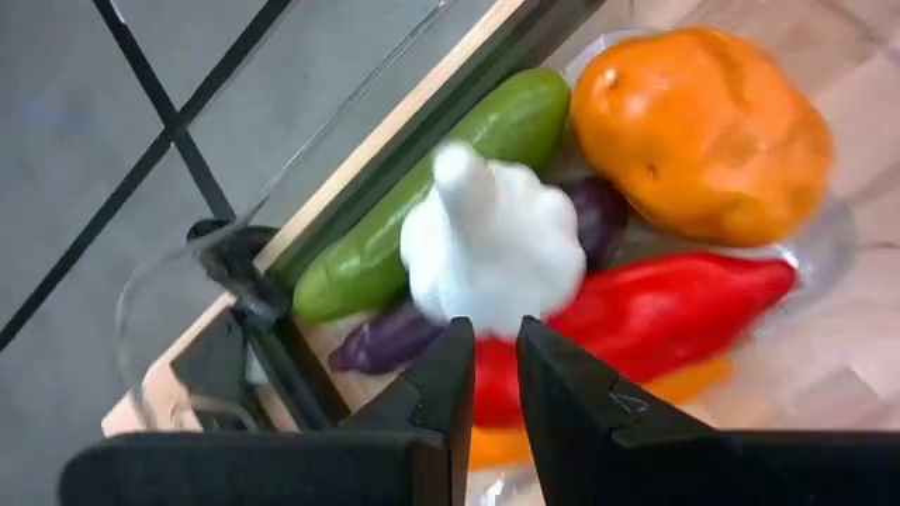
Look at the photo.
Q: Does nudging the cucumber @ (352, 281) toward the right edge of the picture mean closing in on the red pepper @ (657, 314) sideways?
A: yes
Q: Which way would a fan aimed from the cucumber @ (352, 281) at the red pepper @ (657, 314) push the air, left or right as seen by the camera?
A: right
